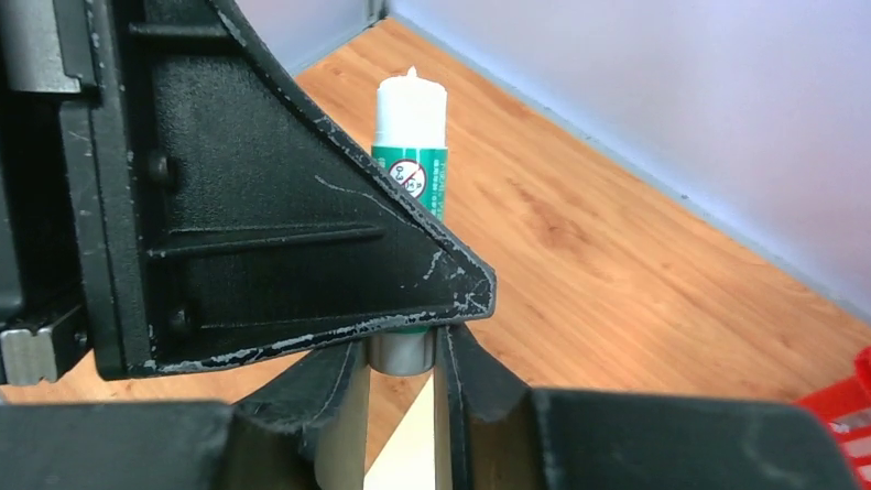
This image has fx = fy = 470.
(1) Distance from the end of the fingers to the green-and-white glue stick, please.
Solution: 2.3 inches
(2) Along the gripper's forward direction, how far do the fingertips have left to the basket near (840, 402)?
Solution: 1.9 inches
(3) Give me the side offset to the basket, measured from the fingertips.
Solution: right: 11.9 inches
